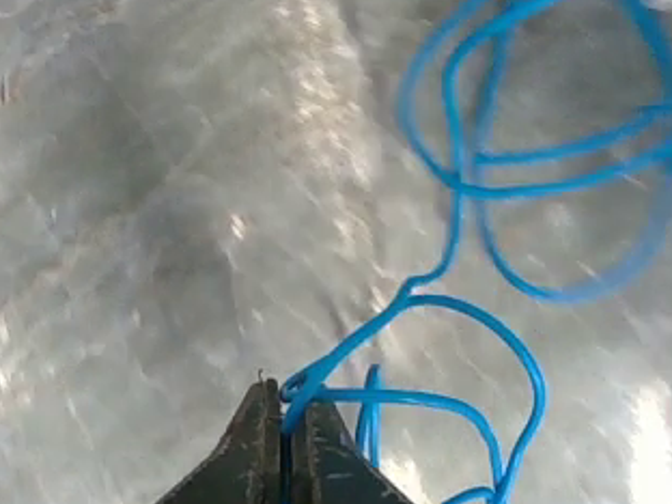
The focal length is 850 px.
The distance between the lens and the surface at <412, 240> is 0.180 metres.
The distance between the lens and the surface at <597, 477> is 0.215 metres.
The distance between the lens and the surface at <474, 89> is 0.173 metres.
